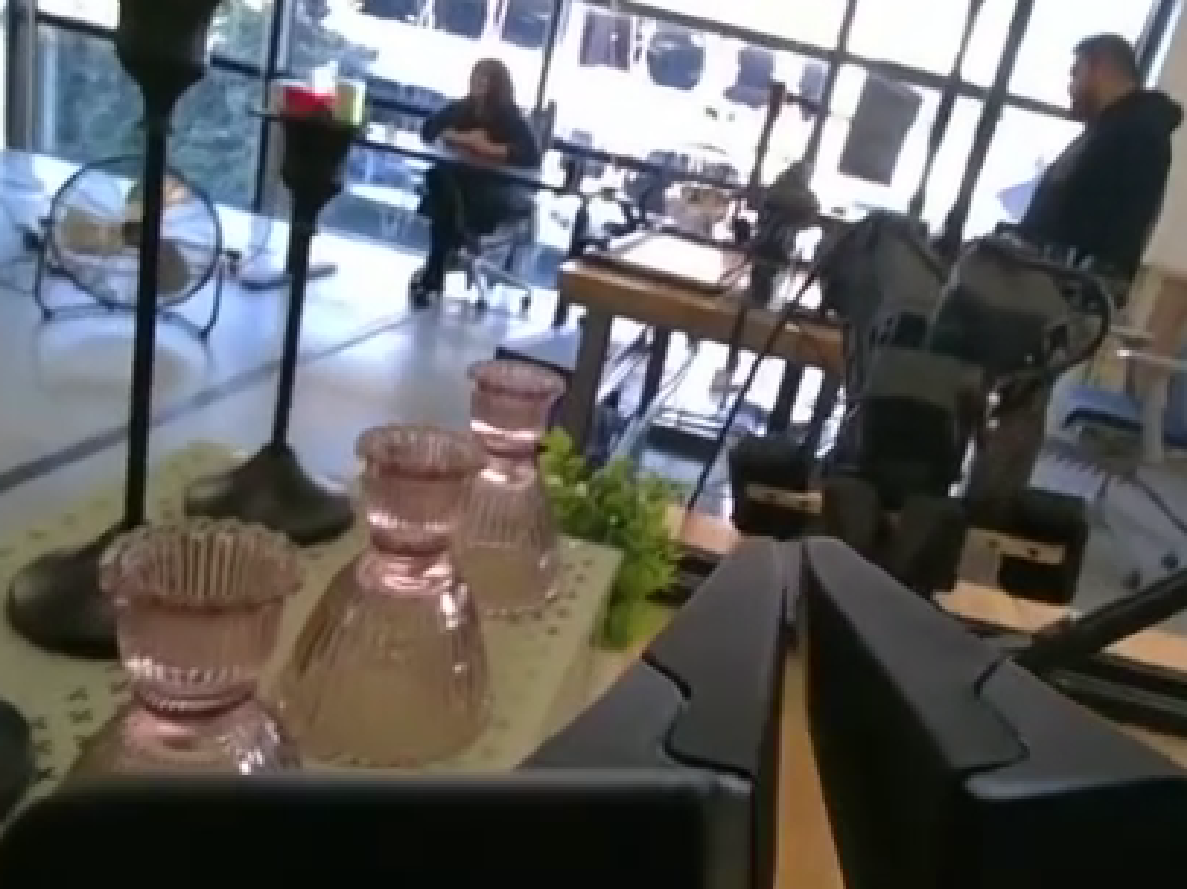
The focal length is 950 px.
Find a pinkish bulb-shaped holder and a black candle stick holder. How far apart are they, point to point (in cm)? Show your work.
Pinkish bulb-shaped holder: at (506, 540), depth ≈ 38.2 cm
Black candle stick holder: at (56, 607), depth ≈ 30.5 cm
Offset across the image ≈ 13.1 cm
Depth offset = 38.2 − 30.5 = 7.7 cm
Distance = √(offset across the image² + depth offset²) = √(13.1² + 7.7²) = 15.2 cm
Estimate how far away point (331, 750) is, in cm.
28.5
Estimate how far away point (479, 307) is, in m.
4.295
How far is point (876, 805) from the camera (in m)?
0.075
